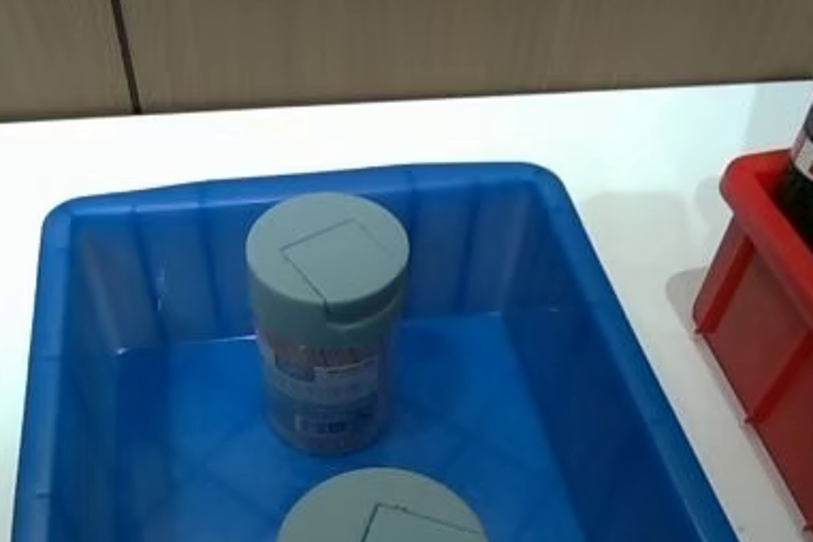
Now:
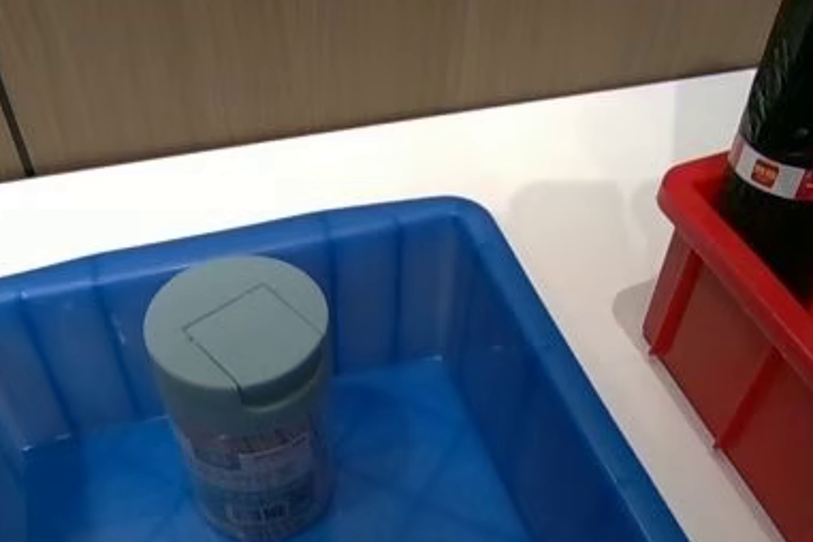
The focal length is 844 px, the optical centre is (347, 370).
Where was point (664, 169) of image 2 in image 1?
[729, 160]
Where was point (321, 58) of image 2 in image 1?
[417, 29]
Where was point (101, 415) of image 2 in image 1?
[189, 329]
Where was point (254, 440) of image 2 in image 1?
[331, 354]
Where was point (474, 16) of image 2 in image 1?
[567, 1]
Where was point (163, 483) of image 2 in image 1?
[238, 395]
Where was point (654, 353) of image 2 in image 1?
[700, 332]
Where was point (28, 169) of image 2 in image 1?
[136, 107]
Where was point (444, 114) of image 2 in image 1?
[528, 93]
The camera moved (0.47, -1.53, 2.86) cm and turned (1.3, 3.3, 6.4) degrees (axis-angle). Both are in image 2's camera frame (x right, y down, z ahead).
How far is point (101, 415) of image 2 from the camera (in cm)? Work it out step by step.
Same point in image 1: (189, 329)
Lens distortion: small
With the camera's turn undone = (189, 329) rotated by (-1.3, -3.3, -6.4) degrees = (136, 369)
Shift in y = 369 − 415 = -46 px
Pixels from centre = 369 − 370 = -1 px
Depth = (focal length × move down − pixels from centre × move ahead) ÷ shift = (844 × (-1.53) − (-1) × 2.86) ÷ (-46) = (-1291.32 − (-2.86)) ÷ (-46) = -1288.46 ÷ (-46) = 28.0 cm
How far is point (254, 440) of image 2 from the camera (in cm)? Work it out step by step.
Same point in image 1: (331, 354)
Lens distortion: small
With the camera's turn undone = (331, 354) rotated by (-1.3, -3.3, -6.4) degrees = (282, 378)
Shift in y = 378 − 440 = -62 px
Pixels from centre = 378 − 370 = 8 px
Depth = (focal length × move down − pixels from centre × move ahead) ÷ shift = (844 × (-1.53) − 8 × 2.86) ÷ (-62) = (-1291.32 − 22.88) ÷ (-62) = -1314.2 ÷ (-62) = 21.2 cm
